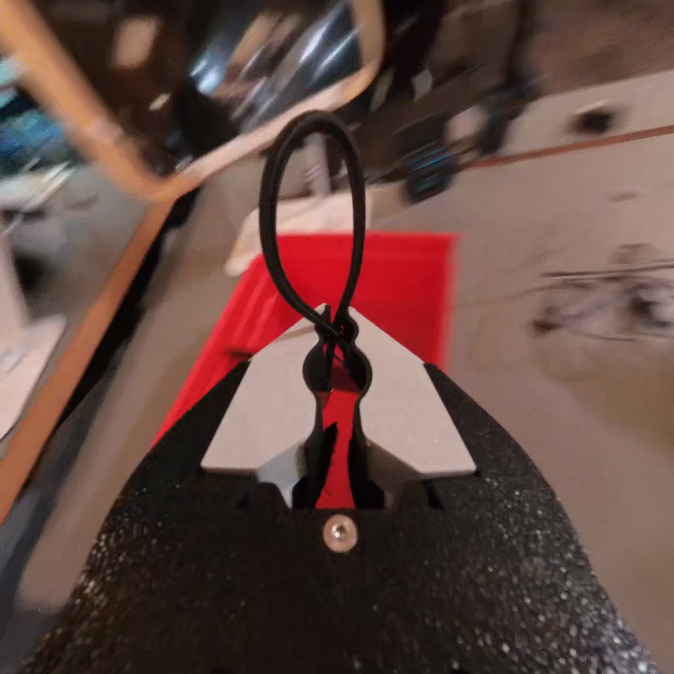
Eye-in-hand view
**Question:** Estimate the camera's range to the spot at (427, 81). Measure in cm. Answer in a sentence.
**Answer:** The spot at (427, 81) lies at roughly 191.5 cm from the camera.

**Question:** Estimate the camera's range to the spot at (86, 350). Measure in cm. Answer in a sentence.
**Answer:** The spot at (86, 350) lies at roughly 37.8 cm from the camera.

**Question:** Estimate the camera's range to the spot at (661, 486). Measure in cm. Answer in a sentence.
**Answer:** The spot at (661, 486) lies at roughly 23.0 cm from the camera.

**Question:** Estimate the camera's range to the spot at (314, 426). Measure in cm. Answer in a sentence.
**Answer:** The spot at (314, 426) lies at roughly 7.3 cm from the camera.

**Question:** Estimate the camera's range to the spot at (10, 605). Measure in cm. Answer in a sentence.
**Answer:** The spot at (10, 605) lies at roughly 28.6 cm from the camera.

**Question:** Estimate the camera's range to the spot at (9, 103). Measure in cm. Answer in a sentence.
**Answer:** The spot at (9, 103) lies at roughly 153.4 cm from the camera.

